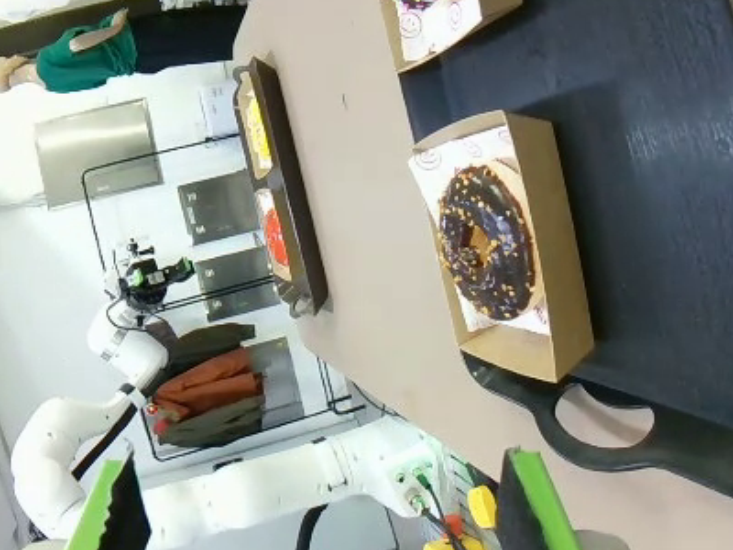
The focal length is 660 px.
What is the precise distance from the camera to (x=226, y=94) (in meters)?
4.213

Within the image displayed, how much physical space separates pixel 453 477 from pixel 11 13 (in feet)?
7.318

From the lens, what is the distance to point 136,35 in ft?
8.621

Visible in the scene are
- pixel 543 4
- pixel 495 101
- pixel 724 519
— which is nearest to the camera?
pixel 724 519

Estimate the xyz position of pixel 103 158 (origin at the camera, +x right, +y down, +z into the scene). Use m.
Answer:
(-1.677, -0.756, 4.002)

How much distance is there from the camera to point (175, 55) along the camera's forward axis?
2731mm

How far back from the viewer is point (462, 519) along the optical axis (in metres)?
1.018

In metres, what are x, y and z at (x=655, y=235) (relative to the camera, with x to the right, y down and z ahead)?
(0.136, -0.019, 0.293)

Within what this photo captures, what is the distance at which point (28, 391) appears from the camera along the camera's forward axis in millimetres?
3867

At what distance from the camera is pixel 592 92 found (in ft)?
1.005

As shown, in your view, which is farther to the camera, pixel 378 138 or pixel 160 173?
pixel 160 173

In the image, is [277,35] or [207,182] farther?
[207,182]

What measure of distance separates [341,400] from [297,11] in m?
3.958

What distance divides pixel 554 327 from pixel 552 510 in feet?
0.806

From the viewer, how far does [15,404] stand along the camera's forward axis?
384.0cm

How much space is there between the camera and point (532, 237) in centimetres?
34.2

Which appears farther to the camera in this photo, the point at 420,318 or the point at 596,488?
the point at 420,318

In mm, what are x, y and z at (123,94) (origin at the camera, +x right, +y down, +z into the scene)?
(-1566, -1188, 4035)

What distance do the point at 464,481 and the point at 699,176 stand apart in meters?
0.818

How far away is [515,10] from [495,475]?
0.378 meters

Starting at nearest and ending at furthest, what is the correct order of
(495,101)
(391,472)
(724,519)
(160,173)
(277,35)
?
1. (724,519)
2. (495,101)
3. (277,35)
4. (391,472)
5. (160,173)

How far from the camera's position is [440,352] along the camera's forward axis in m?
0.601

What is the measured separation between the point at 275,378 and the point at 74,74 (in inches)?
97.17
